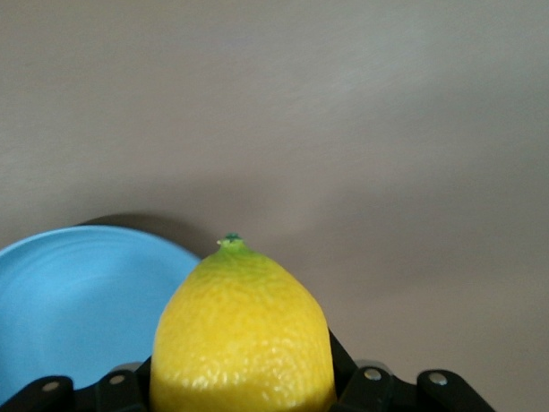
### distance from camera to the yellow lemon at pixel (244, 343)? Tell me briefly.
I'd say 9.3 centimetres.

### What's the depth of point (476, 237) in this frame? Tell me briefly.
It's about 26.2 centimetres away.

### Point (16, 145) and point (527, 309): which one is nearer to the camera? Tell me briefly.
That would be point (16, 145).

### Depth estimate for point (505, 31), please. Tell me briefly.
23.7 centimetres from the camera.

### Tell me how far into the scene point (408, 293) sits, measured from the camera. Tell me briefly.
Point (408, 293) sits about 26.5 centimetres away.

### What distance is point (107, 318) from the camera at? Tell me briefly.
Roughly 23.4 centimetres.

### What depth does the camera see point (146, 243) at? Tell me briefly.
I'd estimate 21.4 centimetres.

